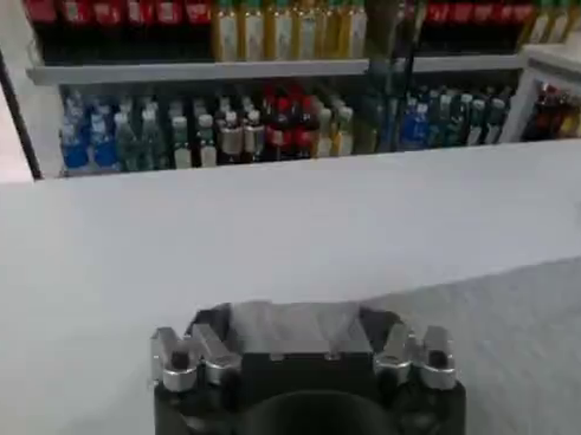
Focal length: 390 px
Is the spot at (x=477, y=184) at less than 50 cm from the camera? Return a boolean. Answer: True
What distance is the spot at (x=572, y=19) from the camera at? Use centimeters. Answer: 127.2
Camera distance of the spot at (x=8, y=329)? Use centimeters. Answer: 20.5
Depth to the spot at (x=227, y=95), please. Use centimeters. Answer: 124.1
How far is the spot at (x=82, y=279) to the spot at (x=227, y=95)? Use centimeters. Answer: 109.2
Is distance camera to the spot at (x=21, y=307) smaller than 40 cm? Return a boolean. Answer: True
Need depth of the spot at (x=102, y=309) from the camera. Use centimeters. Answer: 22.2
